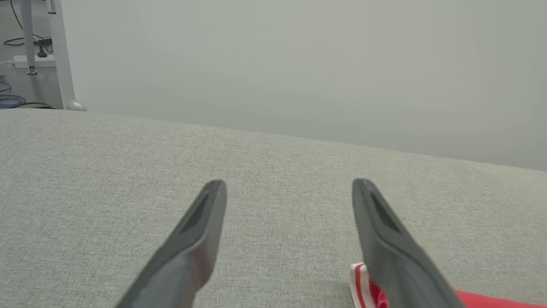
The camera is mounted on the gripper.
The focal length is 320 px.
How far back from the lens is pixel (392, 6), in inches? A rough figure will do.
23 inches
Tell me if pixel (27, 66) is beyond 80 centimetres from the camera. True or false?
True
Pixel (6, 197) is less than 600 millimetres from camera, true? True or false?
True
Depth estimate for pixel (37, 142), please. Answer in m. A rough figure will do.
0.36 metres
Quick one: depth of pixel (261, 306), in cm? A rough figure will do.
22 centimetres
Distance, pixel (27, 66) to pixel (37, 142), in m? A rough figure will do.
1.39 metres
